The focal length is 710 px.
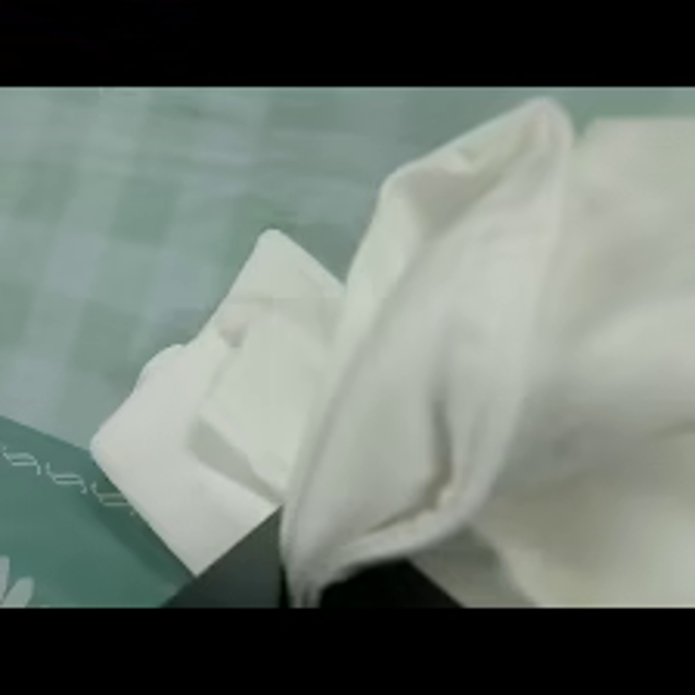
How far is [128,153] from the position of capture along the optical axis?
464mm

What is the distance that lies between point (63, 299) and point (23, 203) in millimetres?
87

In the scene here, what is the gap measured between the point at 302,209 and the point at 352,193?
0.030 meters

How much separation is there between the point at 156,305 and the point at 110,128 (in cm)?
13.7

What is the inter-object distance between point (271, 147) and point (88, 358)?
6.74 inches

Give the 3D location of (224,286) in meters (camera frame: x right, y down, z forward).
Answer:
(-0.044, -0.057, 0.411)

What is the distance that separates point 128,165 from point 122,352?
12.5 centimetres

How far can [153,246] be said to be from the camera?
1.445 ft

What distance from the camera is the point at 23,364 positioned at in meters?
0.467

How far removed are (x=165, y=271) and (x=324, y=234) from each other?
105 mm

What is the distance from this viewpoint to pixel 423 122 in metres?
0.378

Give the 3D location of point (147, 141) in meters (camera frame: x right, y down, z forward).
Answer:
(-0.099, -0.158, 0.459)

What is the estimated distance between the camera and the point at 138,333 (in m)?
0.432

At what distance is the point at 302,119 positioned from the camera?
411 millimetres

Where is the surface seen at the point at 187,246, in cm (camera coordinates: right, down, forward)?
(-6.9, -8.4, 42.9)

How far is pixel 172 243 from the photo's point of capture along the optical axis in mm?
435

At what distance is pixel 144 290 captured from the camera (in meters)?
0.437

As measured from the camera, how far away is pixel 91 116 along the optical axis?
48.4cm
